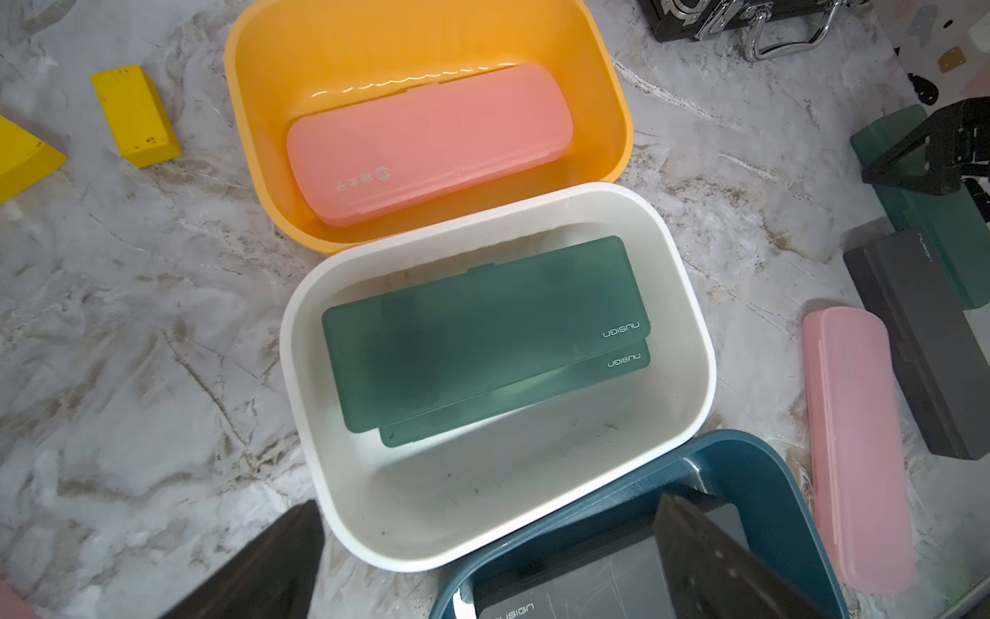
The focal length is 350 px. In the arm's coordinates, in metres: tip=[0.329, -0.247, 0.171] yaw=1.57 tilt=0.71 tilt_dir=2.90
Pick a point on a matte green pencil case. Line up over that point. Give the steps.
Matte green pencil case: pixel (431, 344)
Going straight down, the gripper lands at: (445, 447)
Error right in the picture ≈ -0.014 m
Error up in the picture ≈ 0.060 m
Picture right, in the arm's axes = (cos(yaw), sin(yaw)) = (cos(1.57), sin(1.57)) = (0.001, 1.000)
Picture up, in the arm's axes = (-sin(yaw), cos(yaw)) = (-1.000, 0.001)
Move = error right * picture right + error up * picture up = -0.014 * (0.001, 1.000) + 0.060 * (-1.000, 0.001) = (-0.060, -0.014) m
Goal = tip + move = (0.329, -0.247) + (-0.060, -0.014) = (0.269, -0.261) m
Length of the move = sqrt((-0.060)^2 + (-0.014)^2) = 0.062 m
Already lined up (within 0.02 m)? 0.062 >= 0.02, so no
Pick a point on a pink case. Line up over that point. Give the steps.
Pink case: pixel (386, 153)
Going straight down, the gripper lands at: (445, 447)
Error right in the picture ≈ -0.049 m
Error up in the picture ≈ 0.193 m
Picture right, in the arm's axes = (cos(yaw), sin(yaw)) = (cos(1.57), sin(1.57)) = (0.001, 1.000)
Picture up, in the arm's axes = (-sin(yaw), cos(yaw)) = (-1.000, 0.001)
Move = error right * picture right + error up * picture up = -0.049 * (0.001, 1.000) + 0.193 * (-1.000, 0.001) = (-0.193, -0.049) m
Goal = tip + move = (0.329, -0.247) + (-0.193, -0.049) = (0.136, -0.296) m
Length of the move = sqrt((-0.193)^2 + (-0.049)^2) = 0.199 m
Already lined up (within 0.02 m)? 0.199 >= 0.02, so no
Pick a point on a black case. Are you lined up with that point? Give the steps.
Black case: pixel (895, 267)
Going straight down, the gripper lands at: (445, 447)
Error right in the picture ≈ 0.405 m
Error up in the picture ≈ 0.142 m
Picture right, in the arm's axes = (cos(yaw), sin(yaw)) = (cos(1.57), sin(1.57)) = (0.001, 1.000)
Picture up, in the arm's axes = (-sin(yaw), cos(yaw)) = (-1.000, 0.001)
Move = error right * picture right + error up * picture up = 0.405 * (0.001, 1.000) + 0.142 * (-1.000, 0.001) = (-0.142, 0.405) m
Goal = tip + move = (0.329, -0.247) + (-0.142, 0.405) = (0.187, 0.158) m
Length of the move = sqrt((-0.142)^2 + 0.405^2) = 0.429 m
Lined up (within 0.02 m)? 0.429 >= 0.02, so no
